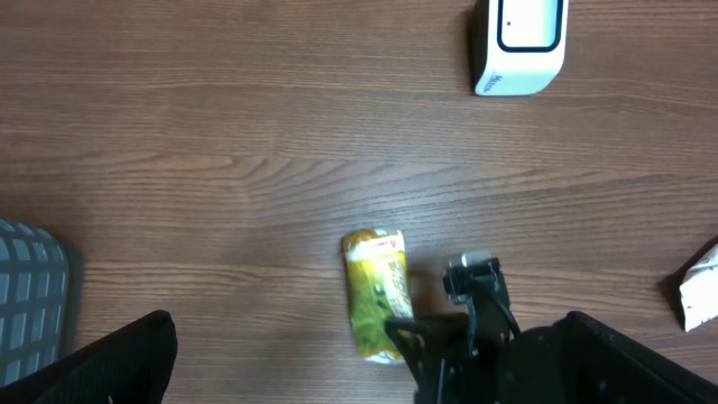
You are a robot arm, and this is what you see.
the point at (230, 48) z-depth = 17 in
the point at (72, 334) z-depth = 15 in
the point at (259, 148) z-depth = 17 in
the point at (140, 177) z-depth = 16 in
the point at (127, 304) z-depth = 15 in
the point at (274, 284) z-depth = 16 in
